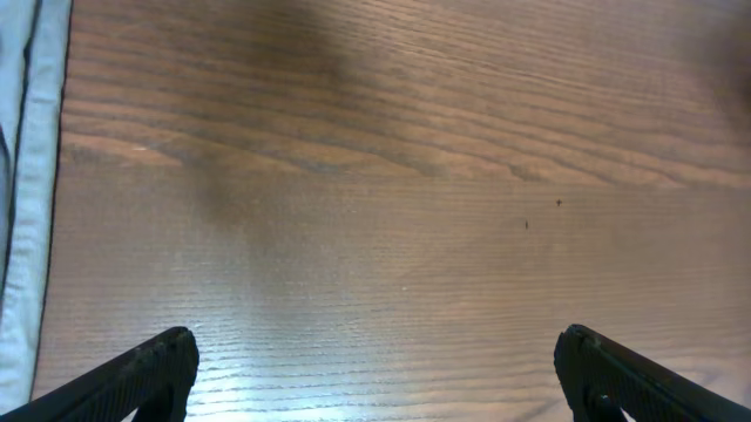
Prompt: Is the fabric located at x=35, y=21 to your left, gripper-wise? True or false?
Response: True

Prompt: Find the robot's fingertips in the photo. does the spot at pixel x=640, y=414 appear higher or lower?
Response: Lower

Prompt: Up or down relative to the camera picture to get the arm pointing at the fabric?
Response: Up

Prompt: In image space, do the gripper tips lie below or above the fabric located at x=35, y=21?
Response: Below

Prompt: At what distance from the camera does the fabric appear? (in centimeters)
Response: About 20.9 cm

